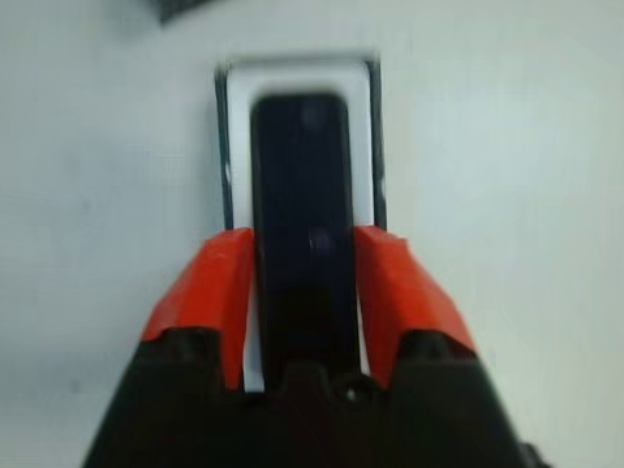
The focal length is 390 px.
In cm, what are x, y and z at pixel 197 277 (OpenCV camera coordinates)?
(-2.7, 1.0, 8.9)

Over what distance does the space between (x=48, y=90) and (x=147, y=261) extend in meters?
0.067

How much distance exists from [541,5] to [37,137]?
0.598 ft

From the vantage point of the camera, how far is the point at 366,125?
123 mm

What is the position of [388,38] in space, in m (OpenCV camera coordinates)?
(0.026, -0.067, 0.143)

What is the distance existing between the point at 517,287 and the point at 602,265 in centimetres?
3.3

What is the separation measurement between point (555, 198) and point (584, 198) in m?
0.011

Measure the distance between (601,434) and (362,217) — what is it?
12.6cm

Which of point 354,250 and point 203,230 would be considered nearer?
point 354,250

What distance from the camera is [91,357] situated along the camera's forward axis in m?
0.133

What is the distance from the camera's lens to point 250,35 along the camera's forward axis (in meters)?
0.140

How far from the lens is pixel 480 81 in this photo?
0.473 feet

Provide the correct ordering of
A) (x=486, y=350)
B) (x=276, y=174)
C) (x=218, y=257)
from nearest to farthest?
1. (x=218, y=257)
2. (x=276, y=174)
3. (x=486, y=350)

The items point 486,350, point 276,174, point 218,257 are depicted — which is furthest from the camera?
point 486,350

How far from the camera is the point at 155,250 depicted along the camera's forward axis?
136 millimetres

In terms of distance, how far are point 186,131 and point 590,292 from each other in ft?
0.515

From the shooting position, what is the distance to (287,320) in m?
0.115

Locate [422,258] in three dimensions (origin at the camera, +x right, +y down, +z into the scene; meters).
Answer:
(0.040, 0.009, 0.141)

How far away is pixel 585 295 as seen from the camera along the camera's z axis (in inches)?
5.67

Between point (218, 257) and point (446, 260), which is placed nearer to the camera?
point (218, 257)

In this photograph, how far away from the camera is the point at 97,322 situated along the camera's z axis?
13.4 centimetres

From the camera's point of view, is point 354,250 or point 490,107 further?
point 490,107

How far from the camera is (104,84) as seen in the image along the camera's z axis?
137 mm
